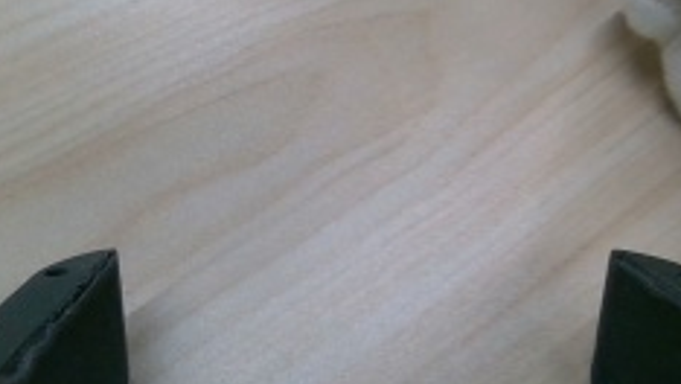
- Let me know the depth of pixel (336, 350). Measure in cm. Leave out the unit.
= 11.1
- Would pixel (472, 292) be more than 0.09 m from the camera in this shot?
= Yes.
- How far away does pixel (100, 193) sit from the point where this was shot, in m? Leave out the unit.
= 0.122
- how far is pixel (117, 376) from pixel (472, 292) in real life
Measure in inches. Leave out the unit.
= 2.6
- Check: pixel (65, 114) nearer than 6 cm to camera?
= No.
